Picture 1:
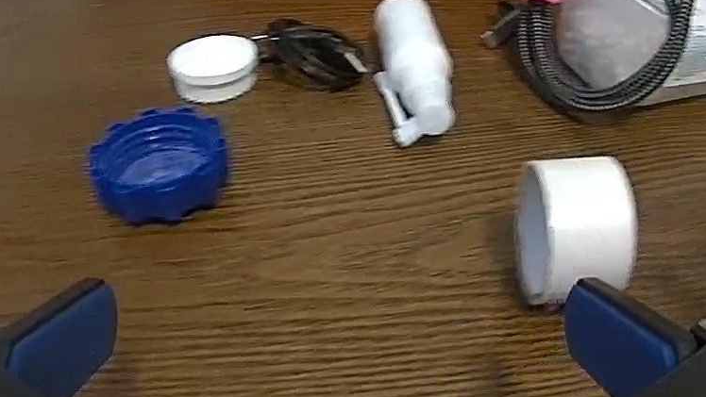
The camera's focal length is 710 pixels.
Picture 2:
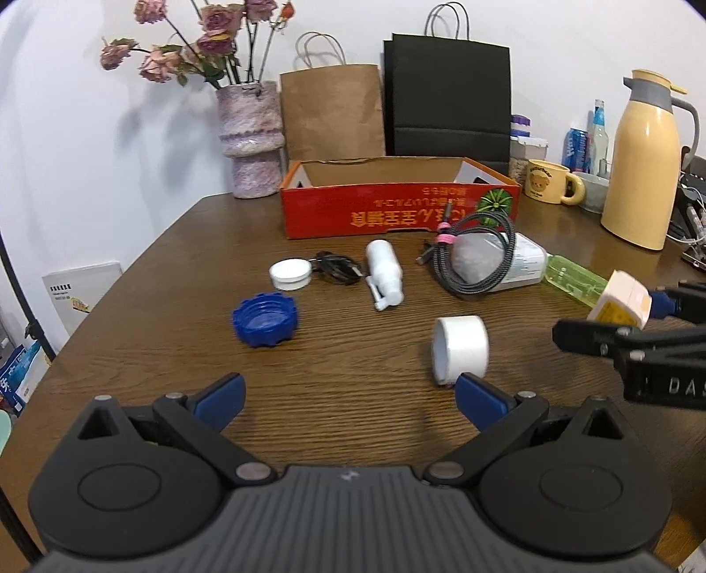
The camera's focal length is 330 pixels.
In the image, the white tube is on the right.
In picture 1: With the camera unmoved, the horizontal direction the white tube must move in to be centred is left.
